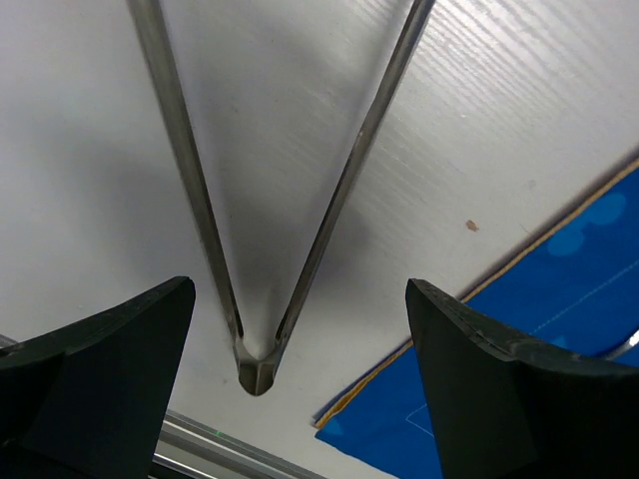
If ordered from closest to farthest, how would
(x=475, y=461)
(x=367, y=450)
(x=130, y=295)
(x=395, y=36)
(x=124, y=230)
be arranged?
1. (x=475, y=461)
2. (x=395, y=36)
3. (x=124, y=230)
4. (x=130, y=295)
5. (x=367, y=450)

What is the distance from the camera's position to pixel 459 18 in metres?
0.14

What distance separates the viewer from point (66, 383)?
2.99 inches

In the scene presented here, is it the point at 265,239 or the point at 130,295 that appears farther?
the point at 130,295

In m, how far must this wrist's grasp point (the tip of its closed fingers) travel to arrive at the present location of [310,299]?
0.05

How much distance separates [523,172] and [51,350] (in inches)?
6.78

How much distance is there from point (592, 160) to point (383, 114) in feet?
0.29

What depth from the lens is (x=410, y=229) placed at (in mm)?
178

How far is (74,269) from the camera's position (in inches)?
7.77

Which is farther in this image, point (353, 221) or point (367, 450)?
point (367, 450)

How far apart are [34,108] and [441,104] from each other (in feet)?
0.53

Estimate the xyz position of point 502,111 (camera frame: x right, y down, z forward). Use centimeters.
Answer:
(7.4, -5.1, 15.0)

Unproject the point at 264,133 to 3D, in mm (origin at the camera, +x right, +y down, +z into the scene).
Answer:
(-19, -45, 158)

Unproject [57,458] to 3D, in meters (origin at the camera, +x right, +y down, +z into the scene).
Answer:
(-0.049, 0.041, 0.075)

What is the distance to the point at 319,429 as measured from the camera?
248 millimetres

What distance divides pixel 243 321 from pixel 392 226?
0.311ft

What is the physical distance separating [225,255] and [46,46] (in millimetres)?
108

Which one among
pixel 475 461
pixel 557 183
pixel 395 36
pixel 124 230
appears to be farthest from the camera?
pixel 124 230

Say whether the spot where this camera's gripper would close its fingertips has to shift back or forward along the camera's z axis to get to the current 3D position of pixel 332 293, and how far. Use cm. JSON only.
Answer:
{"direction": "forward", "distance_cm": 4.9}

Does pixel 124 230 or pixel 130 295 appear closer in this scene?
pixel 124 230

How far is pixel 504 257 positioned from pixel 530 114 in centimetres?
6.6

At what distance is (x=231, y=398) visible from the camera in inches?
9.60

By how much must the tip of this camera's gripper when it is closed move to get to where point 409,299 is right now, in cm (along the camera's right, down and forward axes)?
(4.2, 0.4, -0.2)

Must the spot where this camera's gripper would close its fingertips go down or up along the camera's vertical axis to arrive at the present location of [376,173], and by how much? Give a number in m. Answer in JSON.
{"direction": "up", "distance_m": 0.046}

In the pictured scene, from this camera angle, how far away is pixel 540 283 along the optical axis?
7.41 inches

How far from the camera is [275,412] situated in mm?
249

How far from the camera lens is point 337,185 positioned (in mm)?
169
